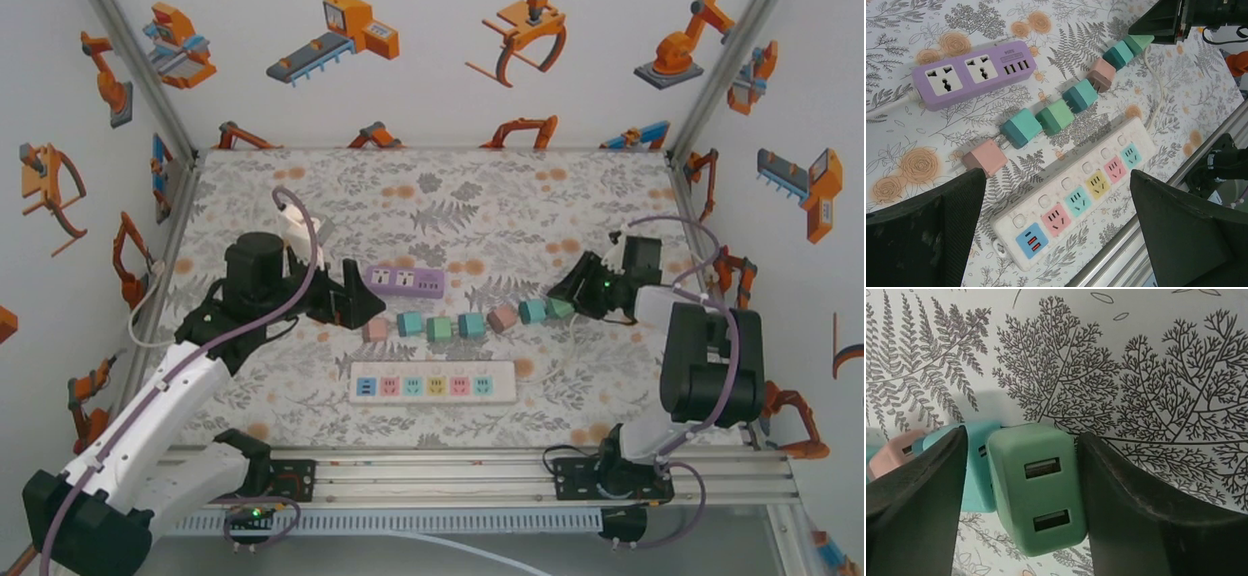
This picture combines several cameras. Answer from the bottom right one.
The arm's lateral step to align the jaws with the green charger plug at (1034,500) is 0.5cm right.
